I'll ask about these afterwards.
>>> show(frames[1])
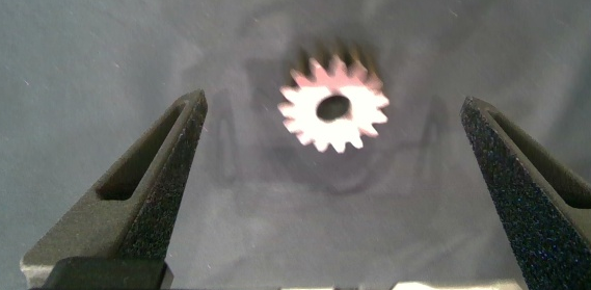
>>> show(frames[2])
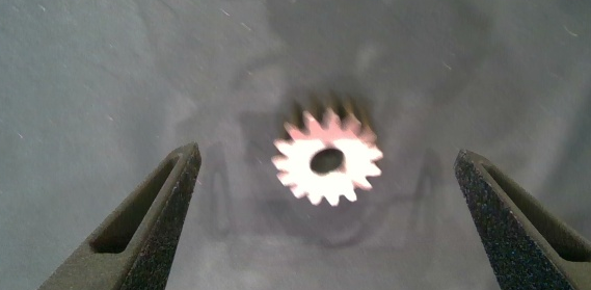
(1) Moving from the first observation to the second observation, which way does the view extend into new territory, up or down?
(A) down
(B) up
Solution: B
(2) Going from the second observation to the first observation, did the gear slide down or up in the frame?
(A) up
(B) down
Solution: A
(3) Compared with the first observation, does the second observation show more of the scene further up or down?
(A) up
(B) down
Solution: A
